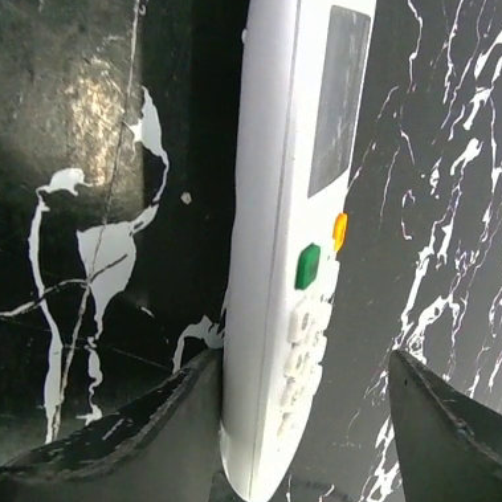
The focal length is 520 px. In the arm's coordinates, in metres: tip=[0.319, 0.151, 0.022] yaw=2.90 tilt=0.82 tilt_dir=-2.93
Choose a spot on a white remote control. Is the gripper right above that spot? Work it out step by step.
White remote control: at (307, 40)
Where the gripper would land: (305, 365)
Error right in the picture ≈ 0.001 m
Error up in the picture ≈ 0.085 m
Picture right, in the arm's axes = (cos(yaw), sin(yaw)) = (cos(2.90), sin(2.90)) = (-0.971, 0.239)
Picture up, in the arm's axes = (-sin(yaw), cos(yaw)) = (-0.239, -0.971)
Move = error right × picture right + error up × picture up = 0.001 × (-0.971, 0.239) + 0.085 × (-0.239, -0.971) = (-0.021, -0.082) m
Goal = tip + move = (0.319, 0.151) + (-0.021, -0.082) = (0.298, 0.069) m
Length of the move = √((-0.021)² + (-0.082)²) = 0.085 m
Lined up (within 0.02 m)? 0.085 ≥ 0.02, so no
